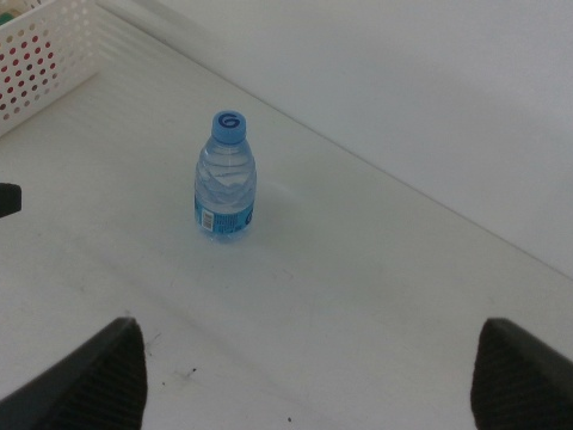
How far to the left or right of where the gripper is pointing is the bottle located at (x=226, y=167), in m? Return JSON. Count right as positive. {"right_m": -0.061}
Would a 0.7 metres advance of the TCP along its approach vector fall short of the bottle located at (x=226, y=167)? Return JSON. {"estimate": false}
